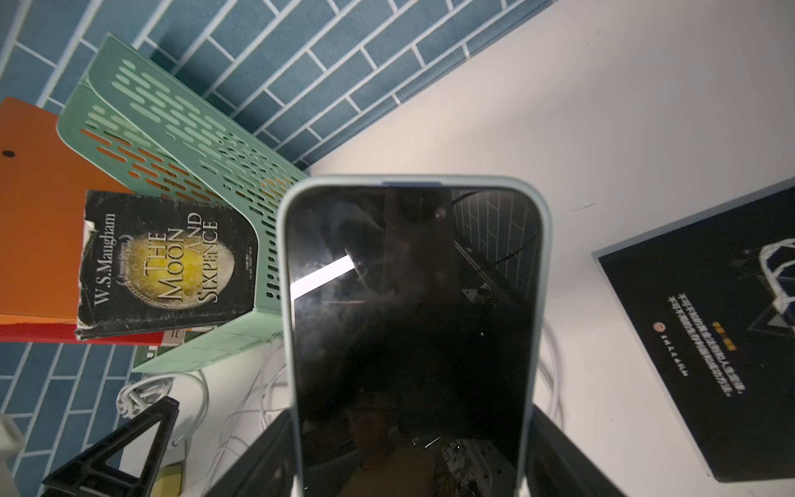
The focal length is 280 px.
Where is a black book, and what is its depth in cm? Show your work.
Position in the image: (169, 254)
Edge pixels: (163, 329), (173, 199)
Size in the image = sqrt((173 - 163)**2 + (329 - 199)**2) = 130 px
True size ~ 15.0 cm
Distance from the camera = focal length * true size / size in the image = 280 * 15.0 / 130 = 32.3 cm
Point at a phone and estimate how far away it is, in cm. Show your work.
Position in the image: (362, 275)
Edge pixels: (285, 336), (538, 336)
Size in the image = 538 - 285 = 253 px
True size ~ 7.3 cm
Distance from the camera = focal length * true size / size in the image = 280 * 7.3 / 253 = 8.1 cm
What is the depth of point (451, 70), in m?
0.443
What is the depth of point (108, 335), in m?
0.298
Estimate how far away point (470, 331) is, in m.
0.082
